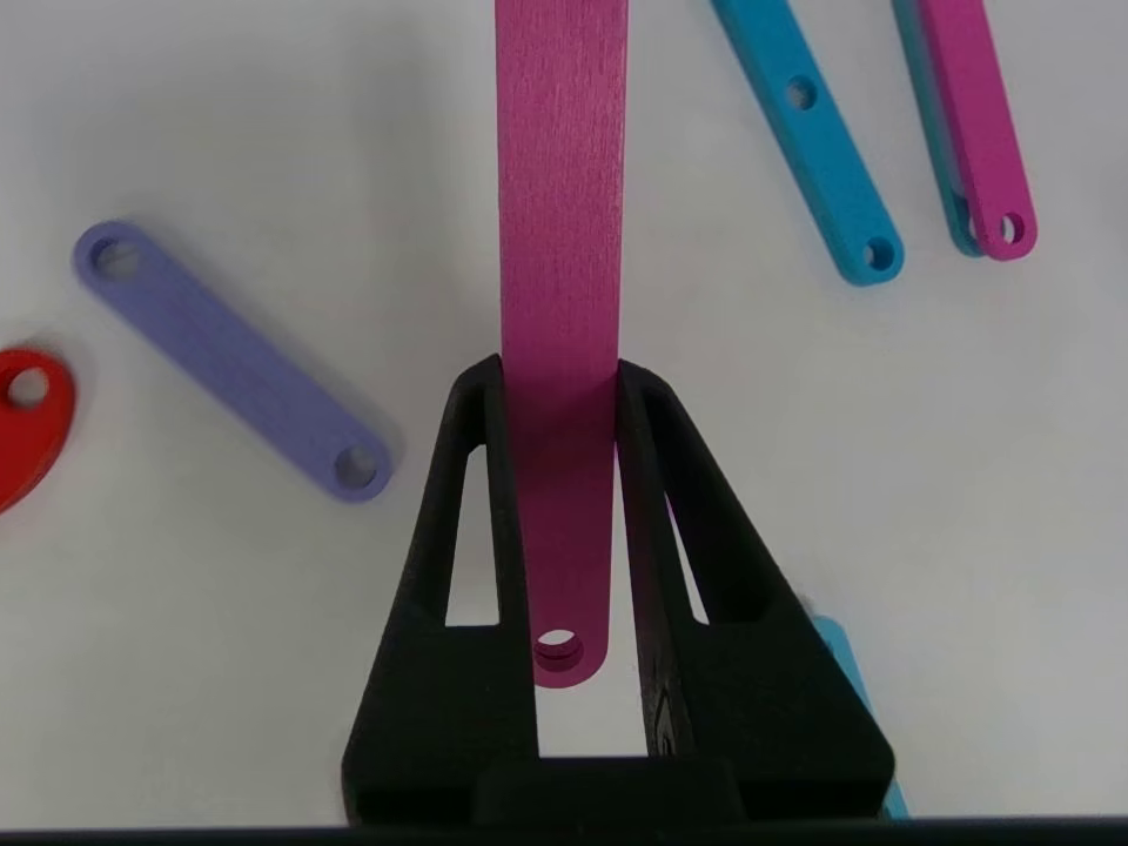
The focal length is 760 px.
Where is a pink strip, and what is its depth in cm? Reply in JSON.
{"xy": [563, 39], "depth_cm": 10.1}
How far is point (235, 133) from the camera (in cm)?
18.6
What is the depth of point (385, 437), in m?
0.19
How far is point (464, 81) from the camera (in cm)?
20.1
